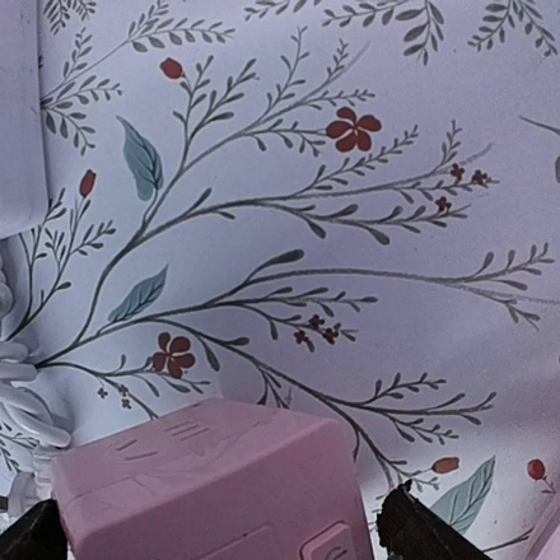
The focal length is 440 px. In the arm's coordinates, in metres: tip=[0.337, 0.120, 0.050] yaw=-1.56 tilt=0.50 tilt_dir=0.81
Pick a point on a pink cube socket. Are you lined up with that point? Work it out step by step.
Pink cube socket: pixel (217, 497)
Where the gripper would land: (224, 525)
Error right in the picture: about 0.006 m
Error up in the picture: about 0.020 m
Picture right, in the arm's axes = (cos(yaw), sin(yaw)) = (cos(-1.56), sin(-1.56)) = (0.011, -1.000)
Picture up, in the arm's axes = (-sin(yaw), cos(yaw)) = (1.000, 0.011)
Move = error right * picture right + error up * picture up = 0.006 * (0.011, -1.000) + 0.020 * (1.000, 0.011) = (0.020, -0.006) m
Goal = tip + move = (0.337, 0.120) + (0.020, -0.006) = (0.357, 0.114) m
Distance to move = sqrt(0.020^2 + (-0.006)^2) = 0.021 m
Lined up (within 0.02 m)? 0.021 >= 0.02, so no
